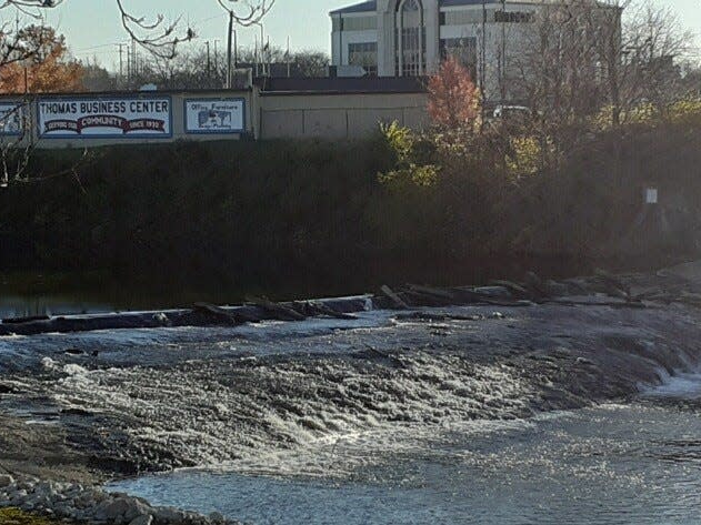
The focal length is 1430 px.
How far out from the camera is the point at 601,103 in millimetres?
44103

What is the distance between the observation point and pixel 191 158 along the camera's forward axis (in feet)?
170

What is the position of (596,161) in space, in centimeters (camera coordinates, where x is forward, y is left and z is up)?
(4165, -709, 292)

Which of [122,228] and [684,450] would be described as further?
[122,228]

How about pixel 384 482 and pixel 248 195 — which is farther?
pixel 248 195

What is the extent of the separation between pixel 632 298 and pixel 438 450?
43.1 feet

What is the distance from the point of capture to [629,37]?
167ft

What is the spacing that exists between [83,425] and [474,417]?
4882mm

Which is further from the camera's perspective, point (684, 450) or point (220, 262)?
point (220, 262)

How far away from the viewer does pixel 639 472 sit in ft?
46.7

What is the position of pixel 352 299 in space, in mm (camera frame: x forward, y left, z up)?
(25761, -39, -658)

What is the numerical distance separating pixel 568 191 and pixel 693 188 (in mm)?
3531

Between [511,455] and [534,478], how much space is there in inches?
47.2

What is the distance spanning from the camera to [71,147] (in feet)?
173

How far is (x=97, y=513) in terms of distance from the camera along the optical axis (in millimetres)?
10679

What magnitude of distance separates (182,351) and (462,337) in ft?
14.3

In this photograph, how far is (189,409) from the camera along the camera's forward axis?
16128 millimetres

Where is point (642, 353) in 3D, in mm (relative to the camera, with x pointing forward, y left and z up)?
(21864, -4423, -1380)

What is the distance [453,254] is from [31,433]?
30.2 m

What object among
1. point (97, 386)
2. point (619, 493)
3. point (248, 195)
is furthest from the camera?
point (248, 195)

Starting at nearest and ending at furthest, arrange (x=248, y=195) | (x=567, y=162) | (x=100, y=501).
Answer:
(x=100, y=501) < (x=567, y=162) < (x=248, y=195)

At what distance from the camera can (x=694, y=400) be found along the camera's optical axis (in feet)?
62.7

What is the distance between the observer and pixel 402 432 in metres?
16.3
